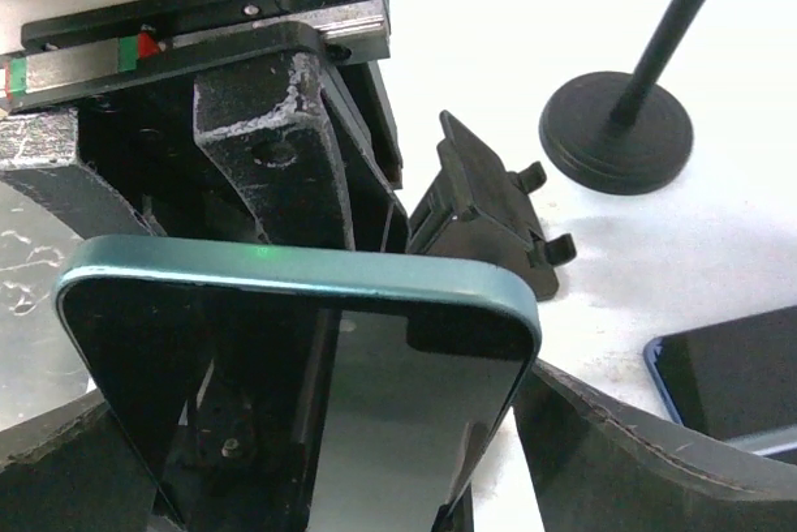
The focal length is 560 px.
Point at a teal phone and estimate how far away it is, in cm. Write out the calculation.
Pixel: (307, 370)
Opposite edges: (105, 395), (497, 423)
Span in pixels = √((497 - 105)² + (423 - 395)²) = 393 px
Physical span ≈ 7.2 cm
Distance = focal length × physical span / span in pixels = 560 × 7.2 / 393 = 10.3 cm
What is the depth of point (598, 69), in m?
0.467
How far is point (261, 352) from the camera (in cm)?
9.1
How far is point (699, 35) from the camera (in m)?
0.481
